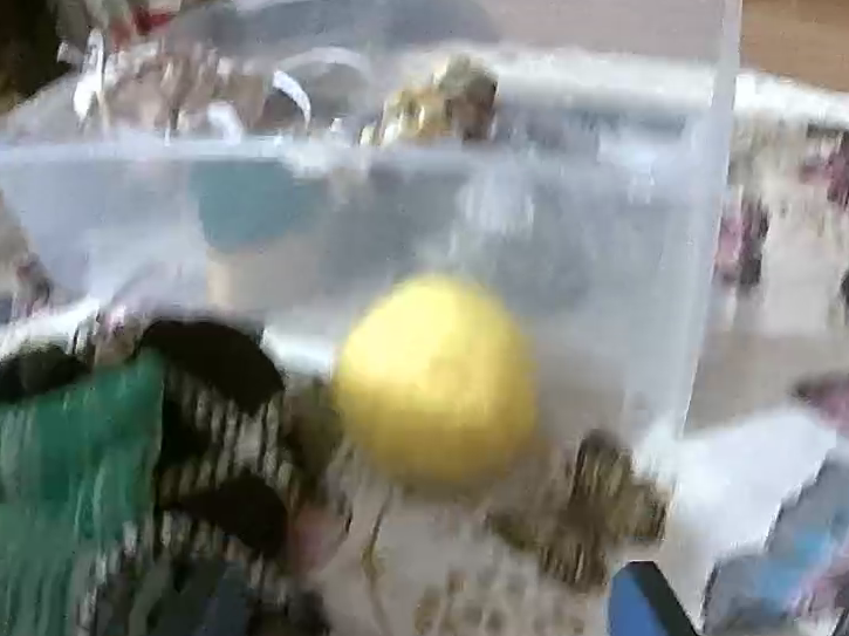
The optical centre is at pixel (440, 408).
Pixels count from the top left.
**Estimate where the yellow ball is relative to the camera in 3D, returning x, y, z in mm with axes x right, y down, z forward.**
(3, -5, 160)

